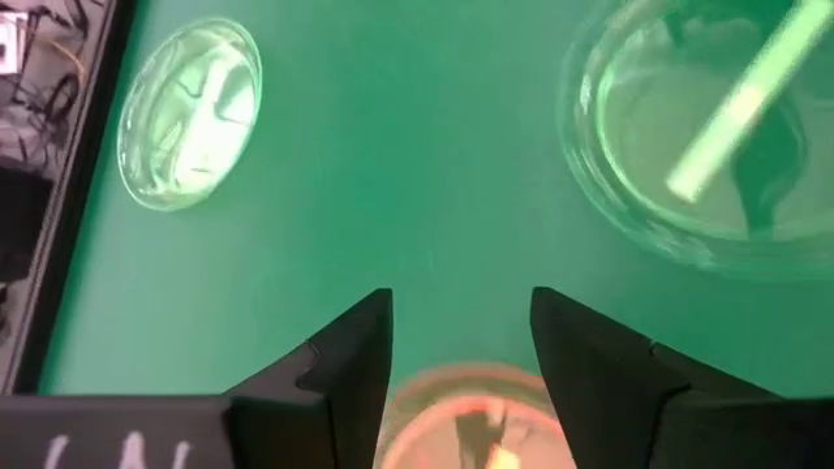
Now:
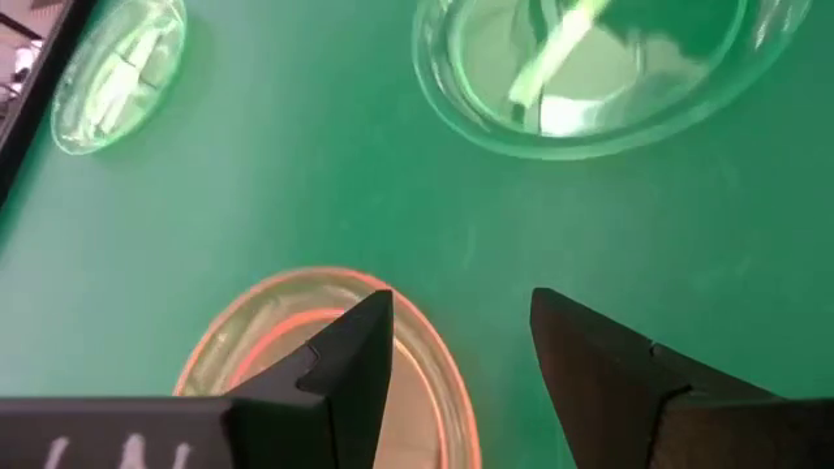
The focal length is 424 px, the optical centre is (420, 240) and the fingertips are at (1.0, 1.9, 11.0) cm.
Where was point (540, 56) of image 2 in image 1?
[702, 146]
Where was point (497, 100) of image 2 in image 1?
[650, 187]
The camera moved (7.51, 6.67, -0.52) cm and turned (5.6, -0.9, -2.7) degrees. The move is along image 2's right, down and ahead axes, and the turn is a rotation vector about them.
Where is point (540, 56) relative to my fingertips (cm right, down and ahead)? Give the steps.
Match in image 1: (702, 146)
Lens distortion: small
Without the rotation = (702, 146) rotated by (-5.6, 0.9, 2.7) degrees = (710, 201)
Shift in x = 710 - 540 = 170 px
Pixels from centre = 710 - 420 = 290 px
Depth = (focal length * move right - pixels from centre * move ahead) / shift = (424 * 7.51 - 290 * (-0.52)) / 170 = (3184.24 - (-150.8)) / 170 = 3335.04 / 170 = 19.6 cm
Right of the camera = (x - centre x) * depth / focal length = (540 - 420) * 19.6 / 424 = 5.5 cm
Down from the camera = (y - centre y) * depth / focal length = (56 - 240) * 19.6 / 424 = -8.5 cm
From the fingertips = (right, down, depth) - fingertips = (5.5, -8.5, 19.6) - (1.0, 1.9, 11.0) = (4.5, -10.4, 8.6) cm
If I closed now, would that point be between the fingertips? no
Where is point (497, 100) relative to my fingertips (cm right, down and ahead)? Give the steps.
Match in image 1: (650, 187)
Lens distortion: small
Without the rotation = (650, 187) rotated by (-5.6, 0.9, 2.7) degrees = (659, 239)
Shift in x = 659 - 497 = 162 px
Pixels from centre = 659 - 420 = 239 px
Depth = (focal length * move right - pixels from centre * move ahead) / shift = (424 * 7.51 - 239 * (-0.52)) / 162 = (3184.24 - (-124.28)) / 162 = 3308.52 / 162 = 20.4 cm
Right of the camera = (x - centre x) * depth / focal length = (497 - 420) * 20.4 / 424 = 3.7 cm
Down from the camera = (y - centre y) * depth / focal length = (100 - 240) * 20.4 / 424 = -6.7 cm
From the fingertips = (right, down, depth) - fingertips = (3.7, -6.7, 20.4) - (1.0, 1.9, 11.0) = (2.7, -8.6, 9.4) cm
If I closed now, would that point be between the fingertips? no
